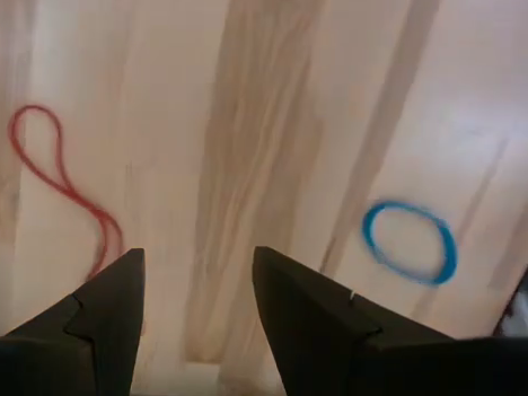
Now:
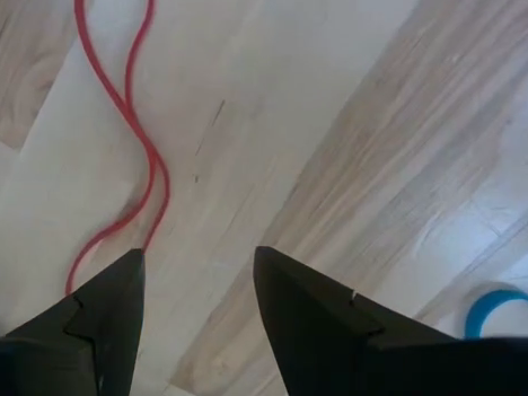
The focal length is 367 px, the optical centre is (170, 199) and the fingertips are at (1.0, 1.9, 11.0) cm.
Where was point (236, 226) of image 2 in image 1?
[174, 237]
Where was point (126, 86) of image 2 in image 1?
[64, 179]
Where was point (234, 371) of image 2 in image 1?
[223, 335]
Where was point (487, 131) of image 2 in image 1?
[305, 108]
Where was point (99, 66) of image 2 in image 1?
[42, 174]
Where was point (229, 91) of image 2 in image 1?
[128, 158]
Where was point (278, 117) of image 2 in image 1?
[167, 161]
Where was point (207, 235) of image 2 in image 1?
[158, 250]
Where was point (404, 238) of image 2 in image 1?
[291, 195]
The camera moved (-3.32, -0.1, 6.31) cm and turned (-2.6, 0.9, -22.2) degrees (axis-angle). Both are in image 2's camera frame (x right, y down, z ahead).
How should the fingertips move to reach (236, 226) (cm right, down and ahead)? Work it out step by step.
Match in image 1: (174, 237)
Lens distortion: small
Without the rotation = (174, 237) rotated by (2.6, -0.9, 22.2) degrees = (157, 218)
Shift in x = 157 - 236 = -79 px
Pixels from centre = 157 - 170 = -13 px
Depth = (focal length · move right - pixels from centre · move ahead) / shift = (367 · (-3.32) - (-13) · 6.31) / (-79) = (-1218.44 - (-82.03)) / (-79) = -1136.41 / (-79) = 14.4 cm
Right of the camera = (x - centre x) · depth / focal length = (236 - 170) · 14.4 / 367 = 2.6 cm
Down from the camera = (y - centre y) · depth / focal length = (226 - 199) · 14.4 / 367 = 1.1 cm
Offset = (right, down, depth) - fingertips = (2.6, 1.1, 14.4) - (1.0, 1.9, 11.0) = (1.6, -0.8, 3.4) cm
Between the fingers? no
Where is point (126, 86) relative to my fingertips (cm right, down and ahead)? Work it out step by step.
Match in image 1: (64, 179)
Lens distortion: small
Without the rotation = (64, 179) rotated by (2.6, -0.9, 22.2) degrees = (76, 122)
Shift in x = 76 - 126 = -50 px
Pixels from centre = 76 - 170 = -94 px
Depth = (focal length · move right - pixels from centre · move ahead) / shift = (367 · (-3.32) - (-94) · 6.31) / (-50) = (-1218.44 - (-593.14)) / (-50) = -625.3 / (-50) = 12.5 cm
Right of the camera = (x - centre x) · depth / focal length = (126 - 170) · 12.5 / 367 = -1.5 cm
Down from the camera = (y - centre y) · depth / focal length = (86 - 199) · 12.5 / 367 = -3.8 cm
Offset = (right, down, depth) - fingertips = (-1.5, -3.8, 12.5) - (1.0, 1.9, 11.0) = (-2.5, -5.7, 1.5) cm
Between the fingers? no
